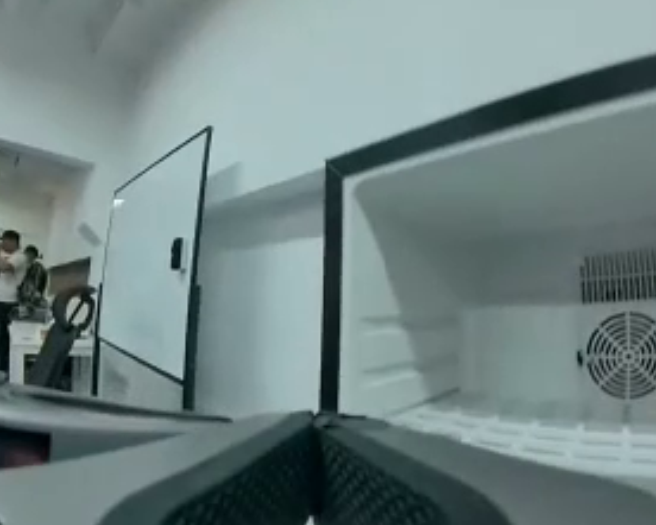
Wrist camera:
So how far is the point at (459, 340) from the point at (317, 252)? Give it in m. Use a full sentence.
The 3D distance between the point at (459, 340) and the point at (317, 252) comes to 0.78 meters.
depth of the point at (226, 136)
Give it in m. Use a full sentence.
From where the picture was taken, the point at (226, 136) is about 1.37 meters away.
How far away does the point at (193, 127) sit from the point where this was shot? Give it in m. Use a full sentence.
The distance between the lens and the point at (193, 127) is 1.59 meters.
Estimate the camera's range to the point at (300, 293). Give it in m. Use a full sentence.
The z-distance from the camera to the point at (300, 293) is 1.16 meters.
Which sits further from the lens, the point at (276, 300) or the point at (5, 72)? Use a full sentence.
As for the point at (5, 72) and the point at (276, 300), the farther away is the point at (5, 72).
quick q: the point at (459, 340) farther from cam than the point at (317, 252)? True or false?
false
